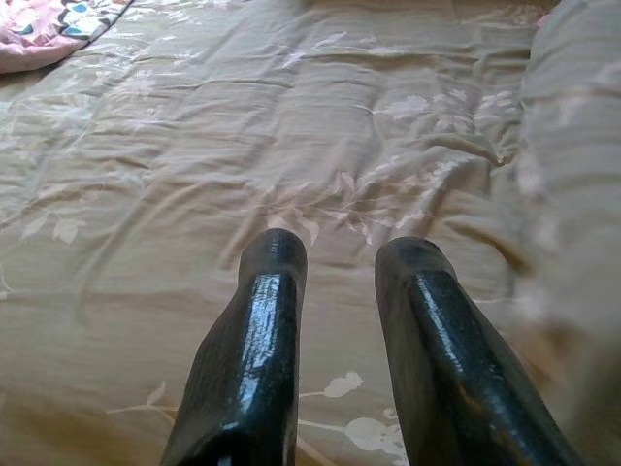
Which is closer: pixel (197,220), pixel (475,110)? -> Pixel (197,220).
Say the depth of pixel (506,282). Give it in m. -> 0.36m.
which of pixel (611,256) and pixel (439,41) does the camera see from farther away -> Pixel (439,41).
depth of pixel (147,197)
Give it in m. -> 0.46m.
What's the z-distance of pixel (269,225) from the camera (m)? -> 0.42m.
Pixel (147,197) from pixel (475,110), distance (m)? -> 0.45m.
